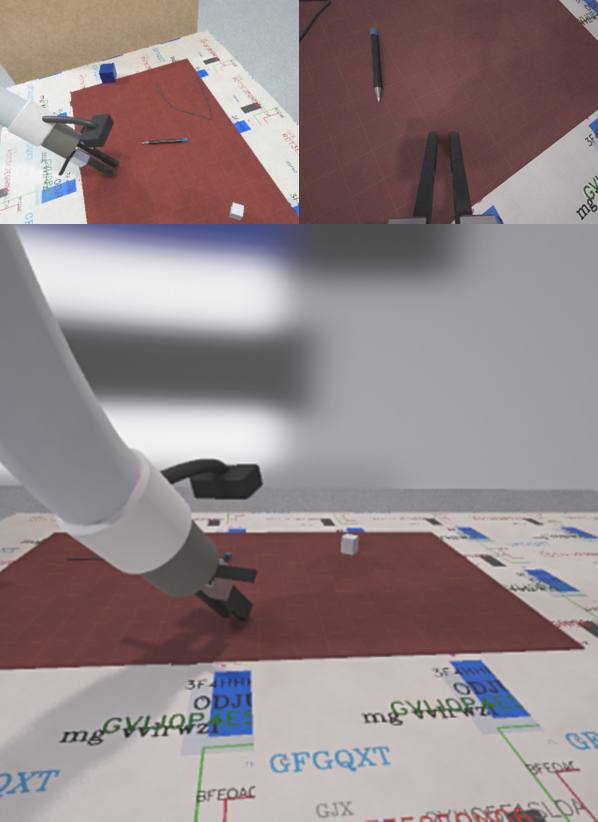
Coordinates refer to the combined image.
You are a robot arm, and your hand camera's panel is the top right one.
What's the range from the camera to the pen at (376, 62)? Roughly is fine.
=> 14 centimeters
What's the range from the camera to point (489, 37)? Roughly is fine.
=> 18 centimeters
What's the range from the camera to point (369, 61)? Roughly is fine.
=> 15 centimeters
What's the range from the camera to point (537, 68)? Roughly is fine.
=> 18 centimeters
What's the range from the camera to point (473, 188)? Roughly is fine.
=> 12 centimeters
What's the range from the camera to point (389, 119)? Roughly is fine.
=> 13 centimeters
